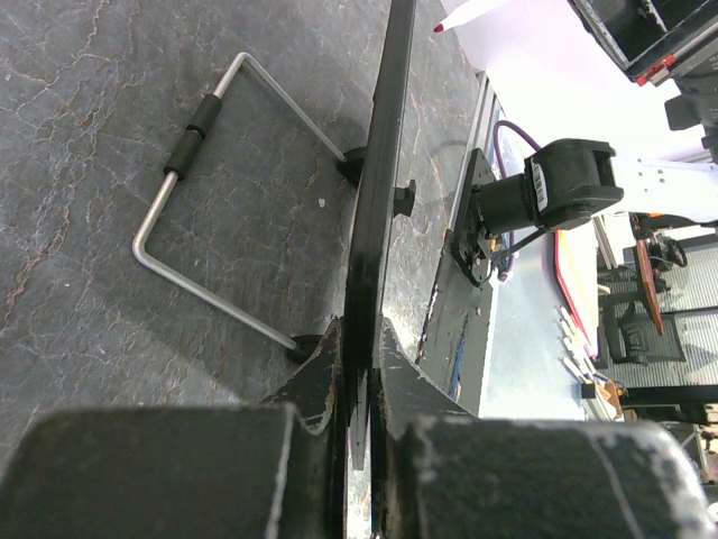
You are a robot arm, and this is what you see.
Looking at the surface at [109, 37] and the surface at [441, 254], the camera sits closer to the surface at [109, 37].
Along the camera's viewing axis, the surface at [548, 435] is 3.8 cm out.
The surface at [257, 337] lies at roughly 23.9 cm from the camera.
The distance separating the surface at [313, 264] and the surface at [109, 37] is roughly 15.9 cm.
